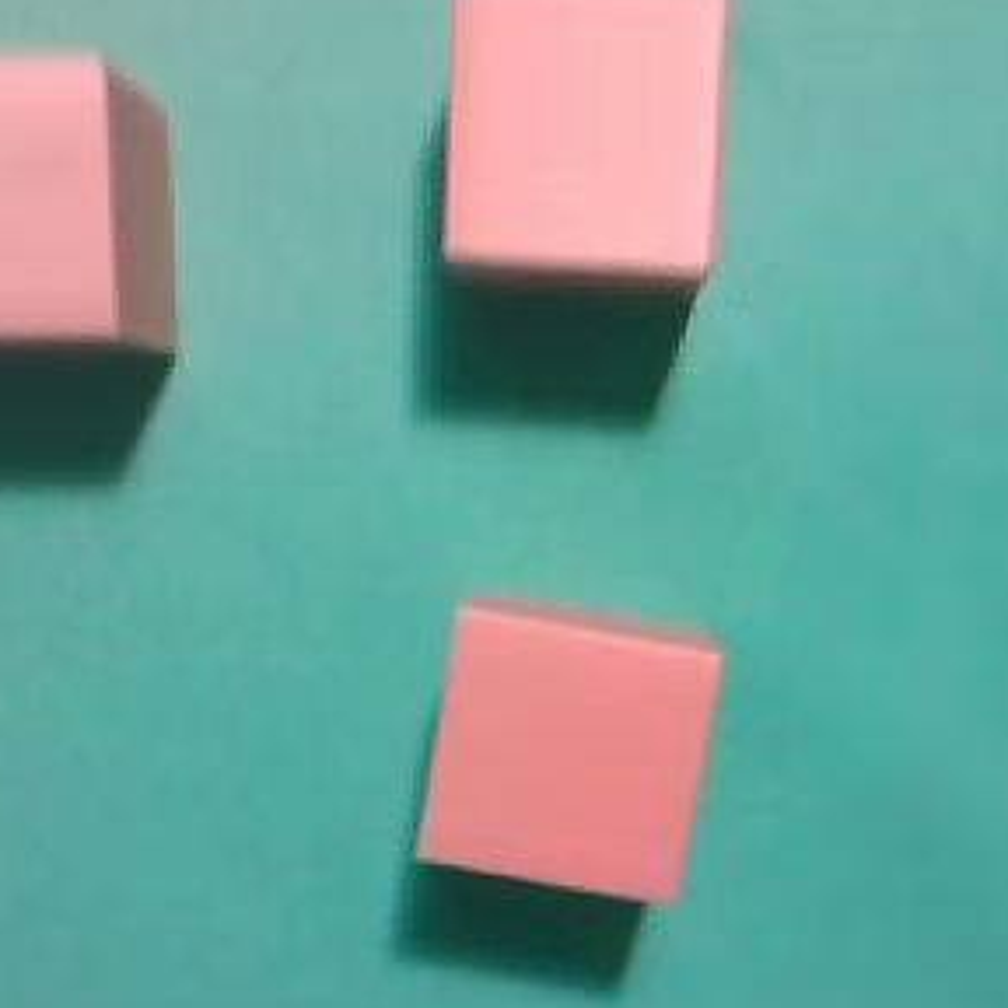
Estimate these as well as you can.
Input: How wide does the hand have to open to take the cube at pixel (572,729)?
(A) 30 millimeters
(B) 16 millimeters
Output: (A) 30 millimeters
